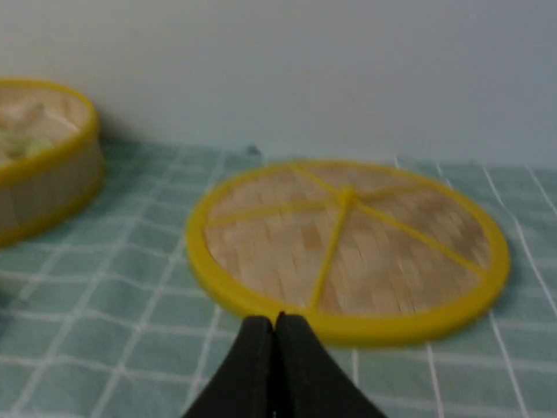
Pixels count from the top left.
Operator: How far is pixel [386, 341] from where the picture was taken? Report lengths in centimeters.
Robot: 33.1 cm.
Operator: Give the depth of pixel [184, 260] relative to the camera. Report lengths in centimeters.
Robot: 41.2 cm.
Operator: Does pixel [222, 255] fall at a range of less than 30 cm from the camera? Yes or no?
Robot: No.
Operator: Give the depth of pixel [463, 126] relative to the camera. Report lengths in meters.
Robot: 0.556 m.
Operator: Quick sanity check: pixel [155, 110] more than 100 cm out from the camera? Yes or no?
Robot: No.
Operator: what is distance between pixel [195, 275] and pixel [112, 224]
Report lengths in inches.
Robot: 4.4 in.
